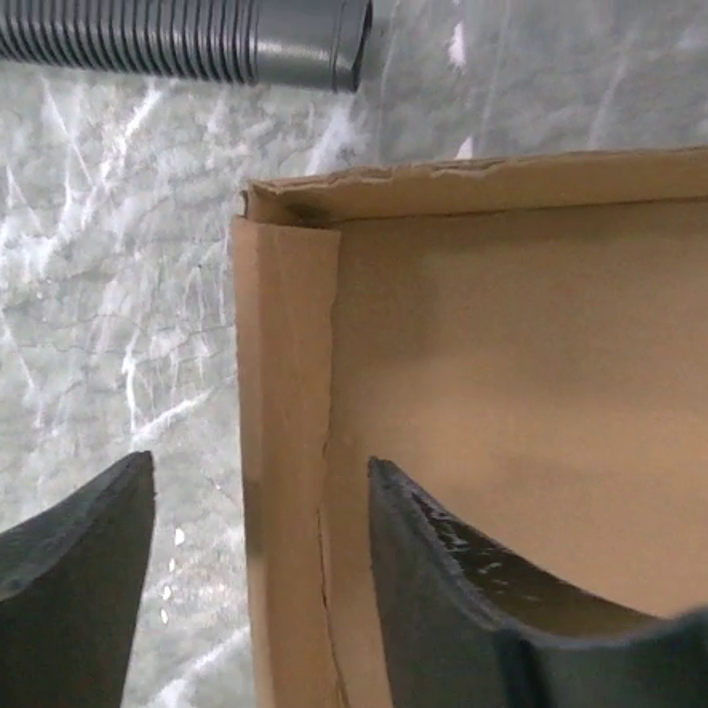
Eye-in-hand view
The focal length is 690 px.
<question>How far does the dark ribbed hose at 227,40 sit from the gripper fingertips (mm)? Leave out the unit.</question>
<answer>110</answer>
